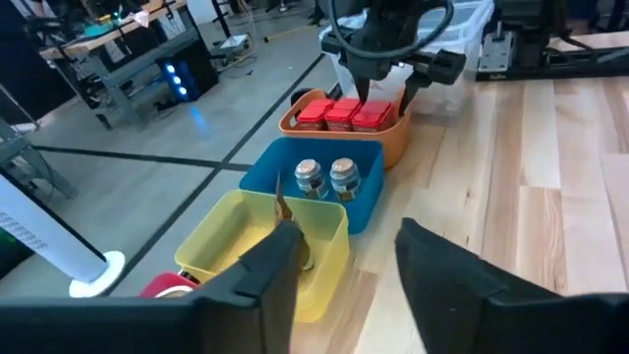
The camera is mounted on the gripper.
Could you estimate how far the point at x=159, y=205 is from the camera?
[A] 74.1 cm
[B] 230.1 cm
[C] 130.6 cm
B
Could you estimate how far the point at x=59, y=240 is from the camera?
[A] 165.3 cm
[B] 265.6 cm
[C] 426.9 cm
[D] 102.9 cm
A
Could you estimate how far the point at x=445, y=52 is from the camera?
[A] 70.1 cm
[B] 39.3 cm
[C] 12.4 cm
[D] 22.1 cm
B
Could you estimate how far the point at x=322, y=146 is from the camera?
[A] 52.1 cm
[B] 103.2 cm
A
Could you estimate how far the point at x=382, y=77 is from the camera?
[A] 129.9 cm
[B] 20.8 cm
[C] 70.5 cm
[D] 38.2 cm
D
